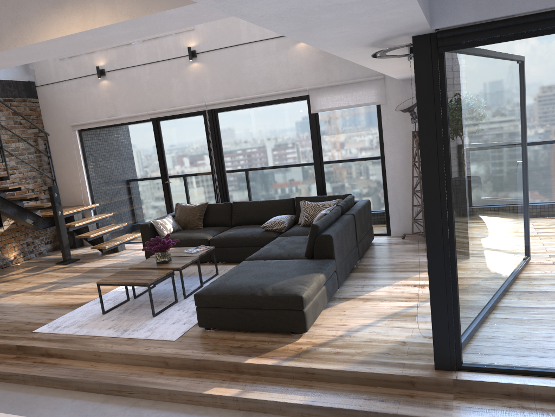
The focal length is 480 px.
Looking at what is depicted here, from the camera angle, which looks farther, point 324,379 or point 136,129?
point 136,129

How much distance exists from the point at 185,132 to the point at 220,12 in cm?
536

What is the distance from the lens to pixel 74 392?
3.78 metres

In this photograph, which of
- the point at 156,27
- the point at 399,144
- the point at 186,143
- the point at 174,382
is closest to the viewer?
the point at 156,27

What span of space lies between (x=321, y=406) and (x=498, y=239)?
1483 millimetres

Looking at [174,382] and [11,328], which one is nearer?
[174,382]

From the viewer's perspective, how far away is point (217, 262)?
6.36 meters

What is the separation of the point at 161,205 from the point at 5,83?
318 centimetres

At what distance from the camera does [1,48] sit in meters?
2.61

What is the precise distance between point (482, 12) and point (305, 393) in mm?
2484

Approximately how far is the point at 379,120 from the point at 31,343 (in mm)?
4808

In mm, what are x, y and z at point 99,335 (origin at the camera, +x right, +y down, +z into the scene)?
(-1606, 1079, 4334)

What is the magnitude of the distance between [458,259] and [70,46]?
8.45 feet

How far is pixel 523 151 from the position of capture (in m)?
2.68

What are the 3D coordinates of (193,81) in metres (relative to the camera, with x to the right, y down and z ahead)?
(-1.26, -2.03, 7.24)

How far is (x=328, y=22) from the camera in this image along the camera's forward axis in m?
2.07

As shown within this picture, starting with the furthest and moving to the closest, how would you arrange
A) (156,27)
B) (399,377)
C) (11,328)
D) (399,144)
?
(399,144)
(11,328)
(399,377)
(156,27)

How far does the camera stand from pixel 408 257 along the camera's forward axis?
557 centimetres

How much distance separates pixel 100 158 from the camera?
27.1ft

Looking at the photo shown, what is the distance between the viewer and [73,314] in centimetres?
501

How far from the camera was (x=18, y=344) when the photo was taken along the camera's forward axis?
4.38m

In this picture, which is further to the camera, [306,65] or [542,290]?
[306,65]

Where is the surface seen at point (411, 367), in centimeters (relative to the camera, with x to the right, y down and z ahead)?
(88, 99, 314)
